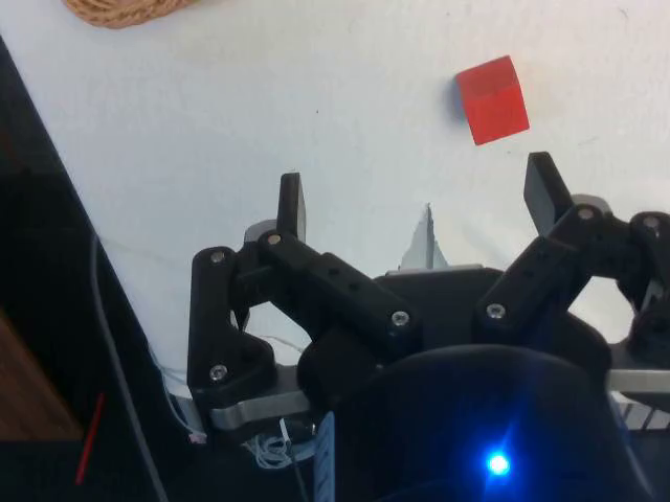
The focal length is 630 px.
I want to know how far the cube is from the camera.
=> 542 mm
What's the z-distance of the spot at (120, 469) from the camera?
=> 1141 mm
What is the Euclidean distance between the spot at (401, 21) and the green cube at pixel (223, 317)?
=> green cube not found
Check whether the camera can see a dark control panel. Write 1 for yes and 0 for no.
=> 0
